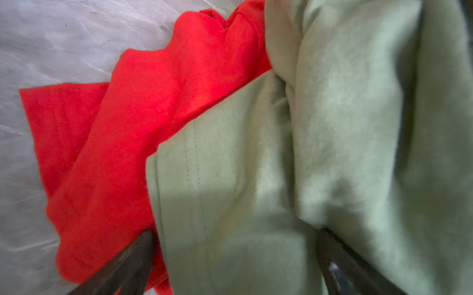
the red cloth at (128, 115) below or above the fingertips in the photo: Above.
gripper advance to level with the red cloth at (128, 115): 2.1 inches.
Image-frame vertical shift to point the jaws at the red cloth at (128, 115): Up.
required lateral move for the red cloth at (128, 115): Left.
